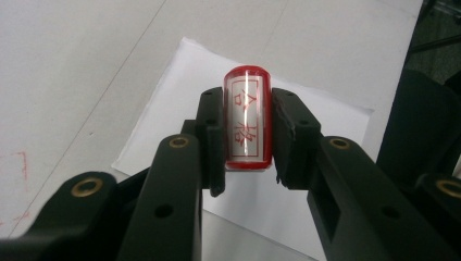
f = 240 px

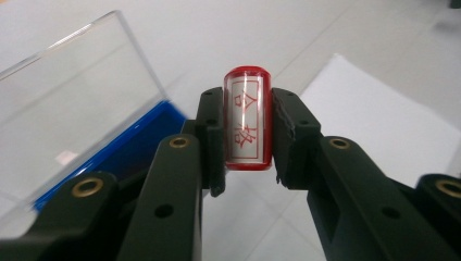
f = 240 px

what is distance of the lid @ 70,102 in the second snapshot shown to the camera 23.0 centimetres.
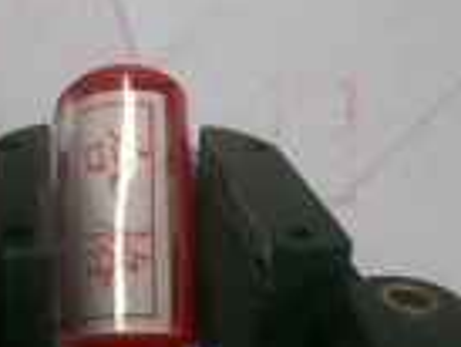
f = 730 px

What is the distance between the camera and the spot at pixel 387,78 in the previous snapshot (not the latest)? 27.0 centimetres.
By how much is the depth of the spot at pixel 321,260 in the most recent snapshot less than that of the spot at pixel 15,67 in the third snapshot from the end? 8.6 centimetres.
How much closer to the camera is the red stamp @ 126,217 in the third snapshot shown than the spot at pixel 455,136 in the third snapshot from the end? 16.9 centimetres.
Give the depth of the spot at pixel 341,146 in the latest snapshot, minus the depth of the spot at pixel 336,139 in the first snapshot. 15.3 centimetres.
